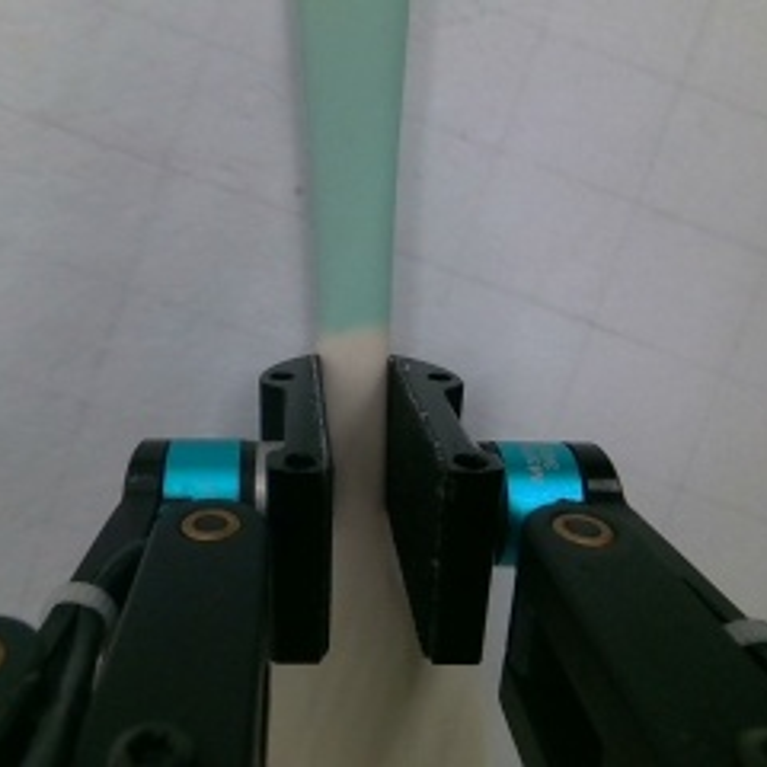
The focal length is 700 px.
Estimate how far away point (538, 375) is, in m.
0.112
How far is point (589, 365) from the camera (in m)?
0.112
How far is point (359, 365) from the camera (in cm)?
9.6
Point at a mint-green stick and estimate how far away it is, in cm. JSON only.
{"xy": [356, 161], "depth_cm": 9.9}
